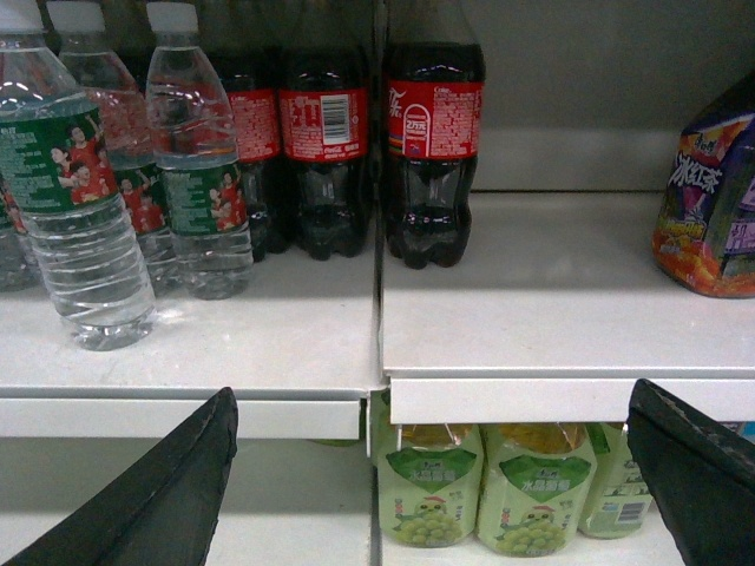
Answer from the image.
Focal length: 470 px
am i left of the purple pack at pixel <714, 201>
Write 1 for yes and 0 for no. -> 1
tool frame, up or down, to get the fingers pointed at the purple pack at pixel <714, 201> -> down
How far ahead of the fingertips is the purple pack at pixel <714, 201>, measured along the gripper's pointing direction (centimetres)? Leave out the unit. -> 27.9
